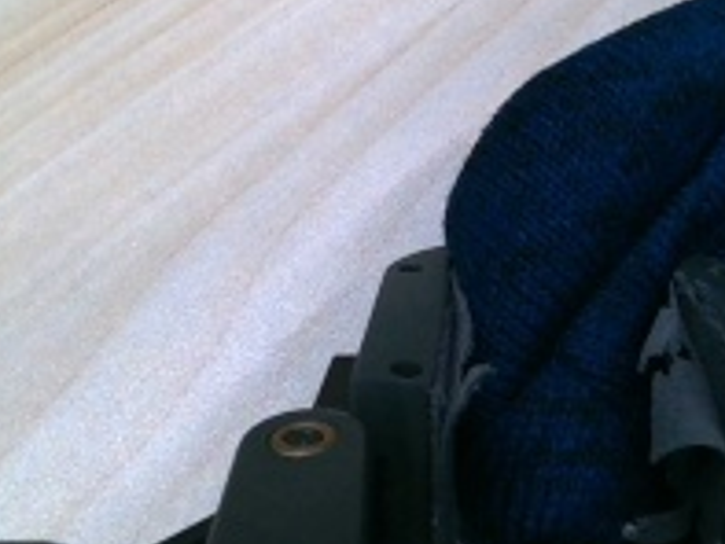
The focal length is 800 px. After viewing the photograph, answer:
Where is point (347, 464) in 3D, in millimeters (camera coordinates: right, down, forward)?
(-1, 16, 66)

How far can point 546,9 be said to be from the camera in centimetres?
13.4

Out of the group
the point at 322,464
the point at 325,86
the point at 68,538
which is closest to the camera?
the point at 322,464

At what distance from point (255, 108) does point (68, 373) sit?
0.162 feet

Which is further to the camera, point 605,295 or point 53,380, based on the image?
point 53,380

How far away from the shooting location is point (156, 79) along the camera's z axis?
0.138 metres

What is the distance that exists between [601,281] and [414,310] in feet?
0.068

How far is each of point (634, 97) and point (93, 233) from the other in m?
0.085

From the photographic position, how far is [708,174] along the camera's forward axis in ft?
0.274

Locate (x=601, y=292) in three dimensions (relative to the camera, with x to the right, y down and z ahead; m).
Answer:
(0.026, 0.002, 0.084)

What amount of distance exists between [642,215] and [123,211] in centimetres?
8.1

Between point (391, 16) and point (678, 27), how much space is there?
2.61 inches

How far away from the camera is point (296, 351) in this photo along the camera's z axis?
119mm

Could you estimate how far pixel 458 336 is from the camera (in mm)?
86

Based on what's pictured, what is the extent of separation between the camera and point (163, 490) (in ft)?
0.374

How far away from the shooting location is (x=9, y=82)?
5.54 inches

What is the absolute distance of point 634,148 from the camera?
80mm

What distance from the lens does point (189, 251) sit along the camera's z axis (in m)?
0.126

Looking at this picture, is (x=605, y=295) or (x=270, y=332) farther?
(x=270, y=332)

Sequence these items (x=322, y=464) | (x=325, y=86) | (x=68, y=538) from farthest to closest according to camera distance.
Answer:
(x=325, y=86) > (x=68, y=538) > (x=322, y=464)

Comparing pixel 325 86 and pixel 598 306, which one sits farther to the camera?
pixel 325 86

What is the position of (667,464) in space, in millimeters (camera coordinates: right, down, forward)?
(31, 20, 78)

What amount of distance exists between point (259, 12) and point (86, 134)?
0.035 m
